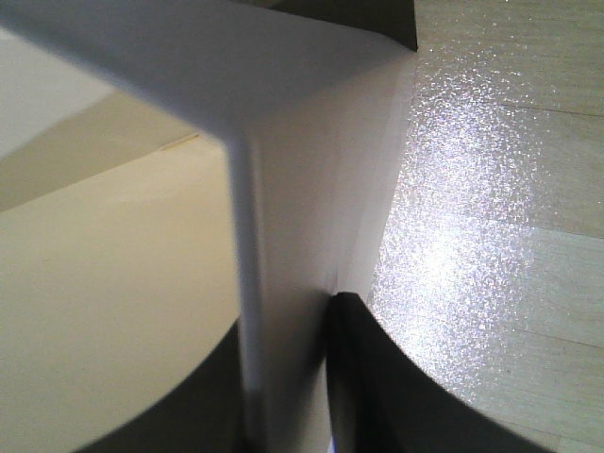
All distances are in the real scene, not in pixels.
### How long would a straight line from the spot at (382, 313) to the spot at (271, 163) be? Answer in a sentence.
The estimated distance from the spot at (271, 163) to the spot at (382, 313) is 99.0 centimetres.

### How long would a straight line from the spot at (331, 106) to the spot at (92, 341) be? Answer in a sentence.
The estimated distance from the spot at (92, 341) to the spot at (331, 106) is 22.5 centimetres.

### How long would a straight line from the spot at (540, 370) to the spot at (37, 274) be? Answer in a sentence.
The estimated distance from the spot at (37, 274) to the spot at (540, 370) is 59.8 centimetres.

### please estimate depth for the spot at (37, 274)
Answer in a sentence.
The spot at (37, 274) lies at roughly 29.7 centimetres from the camera.

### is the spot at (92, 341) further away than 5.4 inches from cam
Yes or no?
Yes.

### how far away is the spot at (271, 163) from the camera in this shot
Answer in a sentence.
The range from the camera to the spot at (271, 163) is 5.9 centimetres.

